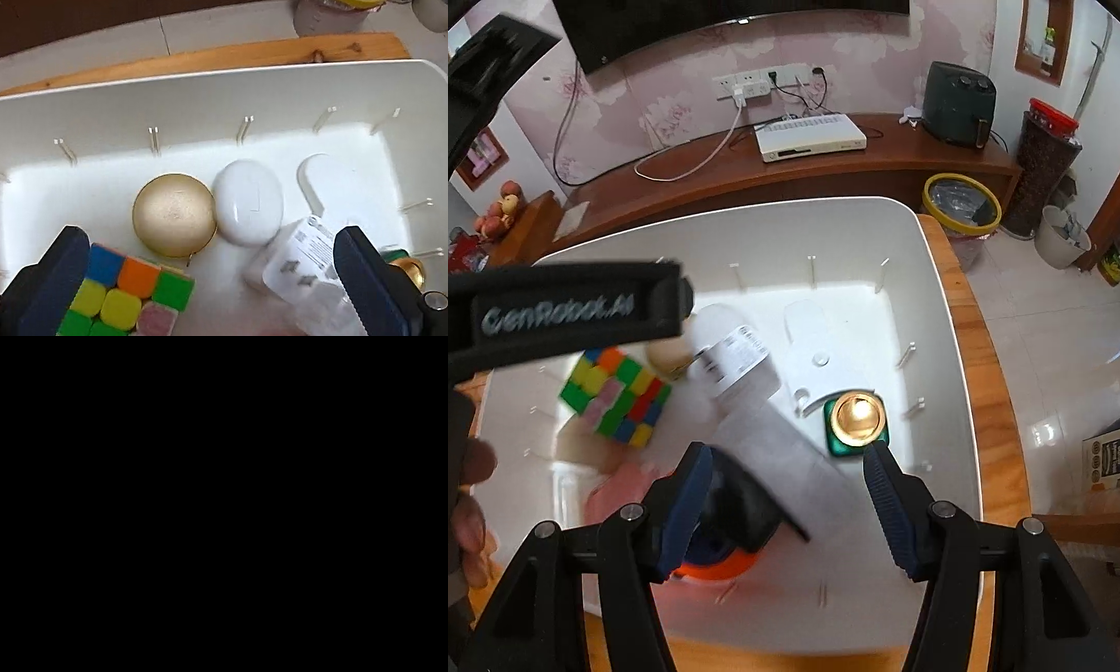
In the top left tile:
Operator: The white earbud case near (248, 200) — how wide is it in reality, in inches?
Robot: ~1.7 in
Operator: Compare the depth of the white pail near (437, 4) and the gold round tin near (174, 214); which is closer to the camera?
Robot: the gold round tin
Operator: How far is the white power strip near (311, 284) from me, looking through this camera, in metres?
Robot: ~0.159 m
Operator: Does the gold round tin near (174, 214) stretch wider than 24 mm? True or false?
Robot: true
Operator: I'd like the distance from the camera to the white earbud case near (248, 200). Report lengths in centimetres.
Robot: ~20.7 cm
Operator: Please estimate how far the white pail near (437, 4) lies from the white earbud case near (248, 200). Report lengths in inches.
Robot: ~53.8 in
